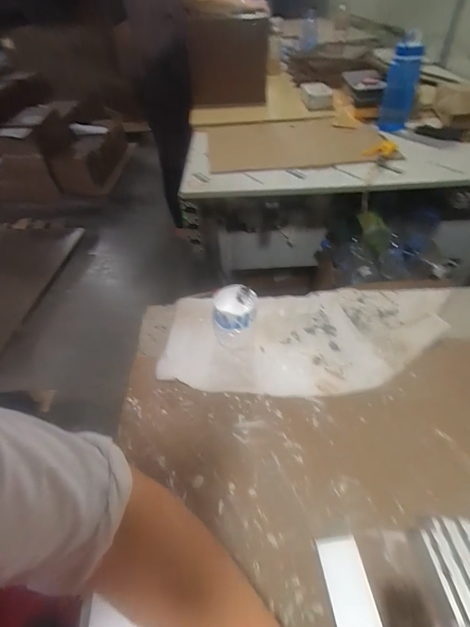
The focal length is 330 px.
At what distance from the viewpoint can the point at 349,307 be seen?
601mm

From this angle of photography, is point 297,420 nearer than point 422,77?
Yes

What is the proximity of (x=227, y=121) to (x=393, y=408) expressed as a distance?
144.2 cm

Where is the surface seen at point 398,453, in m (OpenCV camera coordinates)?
(0.204, 0.175, 0.416)

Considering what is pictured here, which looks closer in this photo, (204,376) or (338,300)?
(204,376)

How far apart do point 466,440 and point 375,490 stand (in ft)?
0.47

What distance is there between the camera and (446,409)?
0.45 m

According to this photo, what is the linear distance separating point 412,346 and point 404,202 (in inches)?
38.18

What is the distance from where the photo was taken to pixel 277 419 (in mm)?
454

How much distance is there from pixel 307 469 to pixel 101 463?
268 mm

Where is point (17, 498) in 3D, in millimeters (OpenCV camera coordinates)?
(-118, 100, 180)

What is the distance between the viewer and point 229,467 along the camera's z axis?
0.41 metres

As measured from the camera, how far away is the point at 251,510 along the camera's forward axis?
37.8 cm

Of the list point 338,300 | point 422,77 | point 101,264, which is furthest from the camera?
point 101,264

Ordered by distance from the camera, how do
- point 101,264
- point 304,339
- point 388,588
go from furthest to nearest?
point 101,264 > point 304,339 > point 388,588

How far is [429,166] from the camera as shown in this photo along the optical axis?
1.01m

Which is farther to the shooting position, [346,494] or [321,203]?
[321,203]

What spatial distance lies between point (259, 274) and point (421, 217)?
2.734 feet

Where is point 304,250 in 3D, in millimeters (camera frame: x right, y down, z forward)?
(317, -286, 1513)

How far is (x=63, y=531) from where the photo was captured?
0.643ft

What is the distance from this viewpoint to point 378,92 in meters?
1.28

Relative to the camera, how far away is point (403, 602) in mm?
316

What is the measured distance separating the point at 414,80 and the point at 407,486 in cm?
133.1
